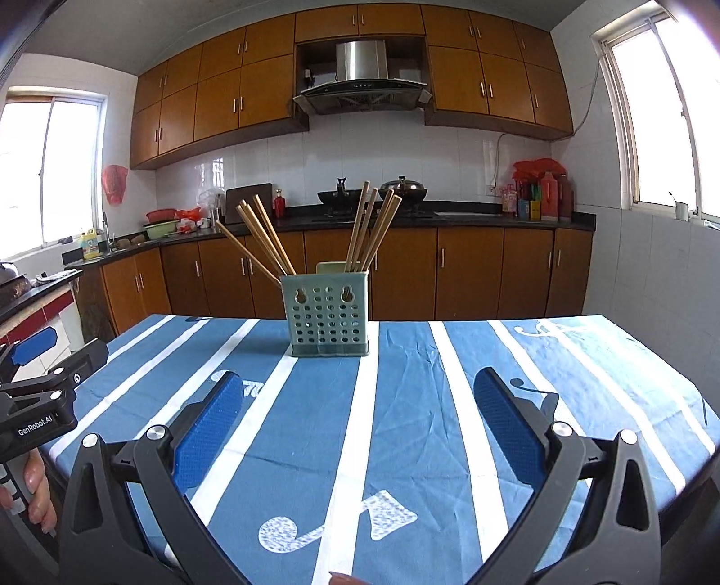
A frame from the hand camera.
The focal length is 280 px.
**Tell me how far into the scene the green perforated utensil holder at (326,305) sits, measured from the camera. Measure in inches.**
around 16.2 inches

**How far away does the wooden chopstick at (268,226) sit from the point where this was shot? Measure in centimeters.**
around 36.0 centimeters

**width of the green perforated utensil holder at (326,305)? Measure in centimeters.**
around 12.5 centimeters

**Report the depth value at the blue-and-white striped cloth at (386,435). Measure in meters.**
around 0.276 meters

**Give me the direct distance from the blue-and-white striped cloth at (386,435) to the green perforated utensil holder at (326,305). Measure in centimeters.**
around 20.9 centimeters

